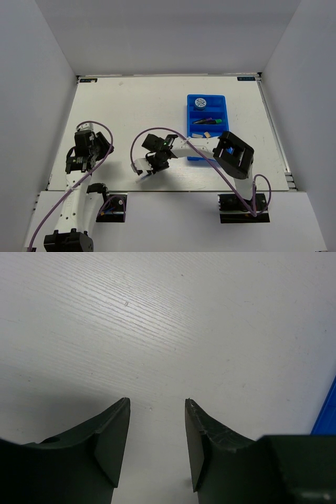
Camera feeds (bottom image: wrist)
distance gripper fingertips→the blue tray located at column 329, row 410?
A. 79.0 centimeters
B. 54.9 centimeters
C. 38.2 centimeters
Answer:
C
